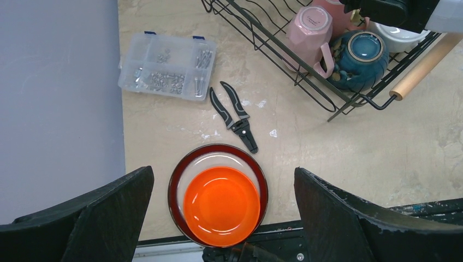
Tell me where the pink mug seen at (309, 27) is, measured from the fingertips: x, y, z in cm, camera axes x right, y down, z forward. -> (13.1, -19.7, 23.9)
